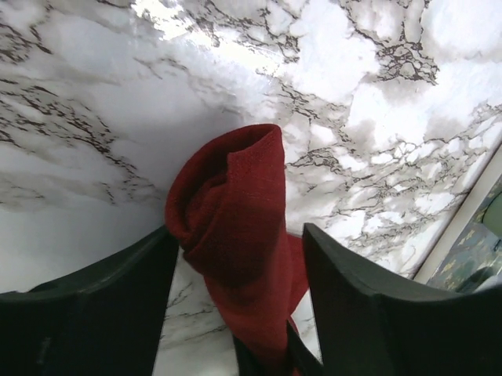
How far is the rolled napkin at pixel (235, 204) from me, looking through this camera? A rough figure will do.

Its depth is about 11 cm.

